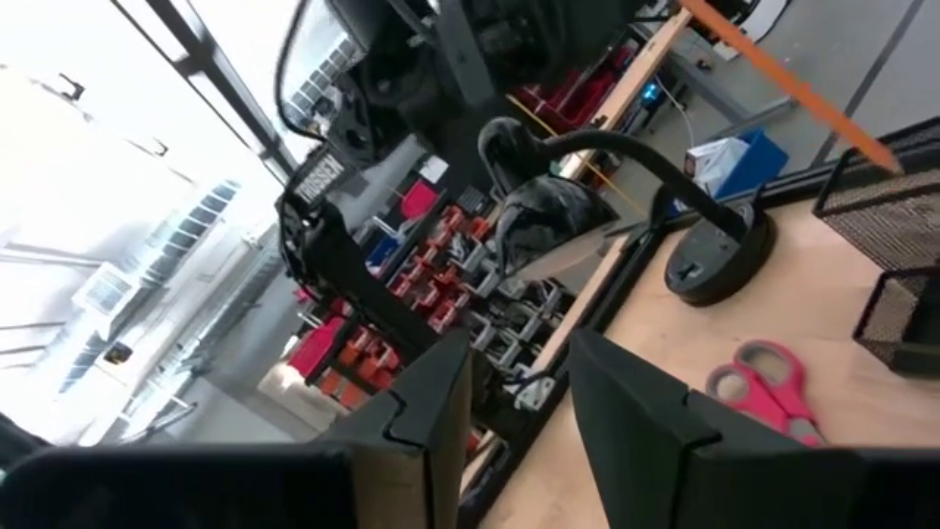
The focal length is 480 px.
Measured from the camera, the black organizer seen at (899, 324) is 29 centimetres away.
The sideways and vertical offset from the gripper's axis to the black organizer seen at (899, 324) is 25 centimetres right and 8 centimetres down.
